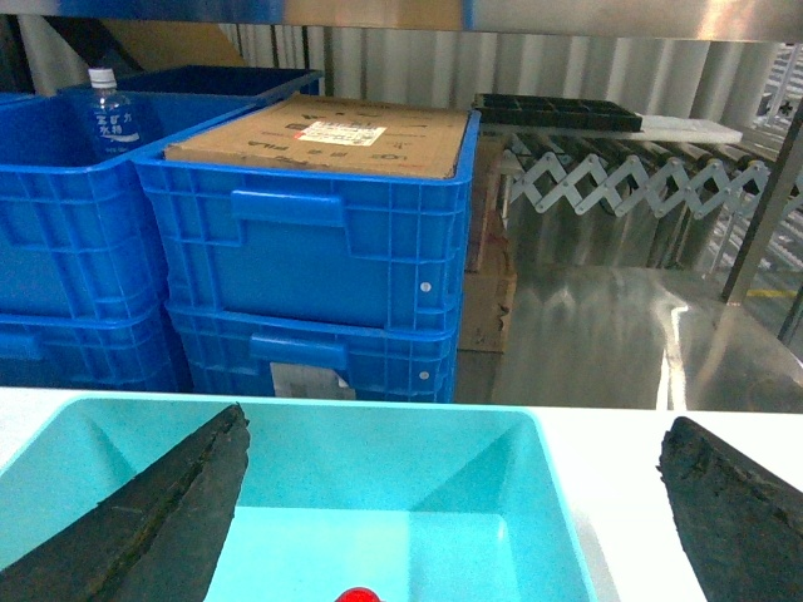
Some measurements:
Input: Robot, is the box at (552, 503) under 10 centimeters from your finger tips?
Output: no
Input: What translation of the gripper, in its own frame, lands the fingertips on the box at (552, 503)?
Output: right: 7.1 centimeters, down: 16.7 centimeters, forward: 11.8 centimeters
